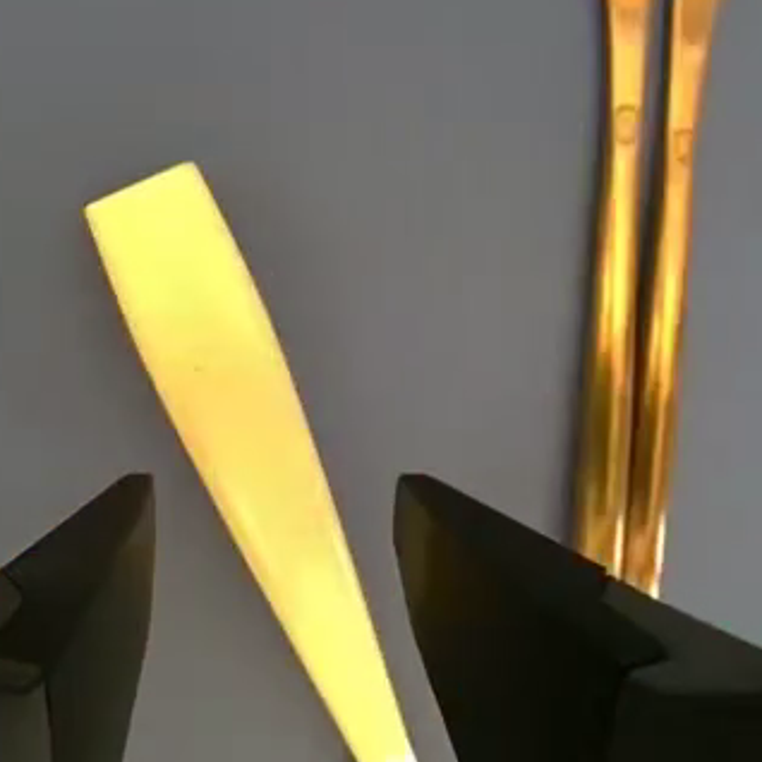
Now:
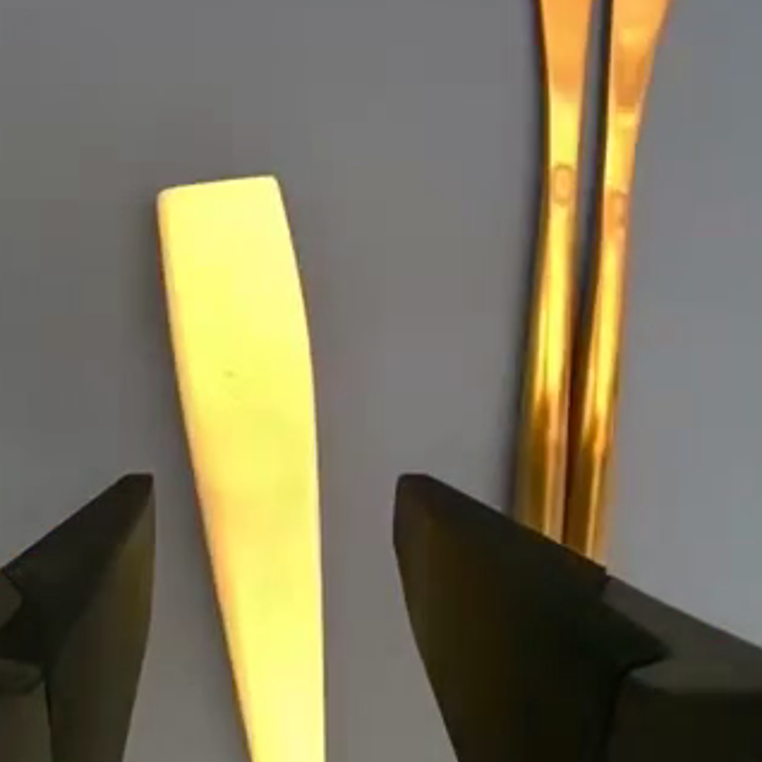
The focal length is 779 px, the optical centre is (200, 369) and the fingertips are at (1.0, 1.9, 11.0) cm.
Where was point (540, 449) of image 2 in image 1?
[605, 399]
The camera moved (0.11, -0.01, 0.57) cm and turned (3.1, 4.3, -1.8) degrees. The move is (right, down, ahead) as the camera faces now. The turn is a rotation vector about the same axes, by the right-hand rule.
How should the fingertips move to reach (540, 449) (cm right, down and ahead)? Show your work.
Match in image 1: (605, 399)
Lens distortion: small
With the camera's turn undone = (605, 399) rotated by (-3.1, -4.3, 1.8) degrees = (533, 451)
Disparity in x = 533 - 540 = -7 px, too small to triangulate
Estimated depth ~ 14.0 cm
Right of the camera = (x - centre x) * depth / focal length = (540 - 200) * 14.0 / 779 = 6.1 cm
Down from the camera = (y - centre y) * depth / focal length = (449 - 369) * 14.0 / 779 = 1.4 cm
Offset = (right, down, depth) - fingertips = (6.1, 1.4, 14.0) - (1.0, 1.9, 11.0) = (5.1, -0.5, 3.0) cm
Is that point where the fingertips would close? no
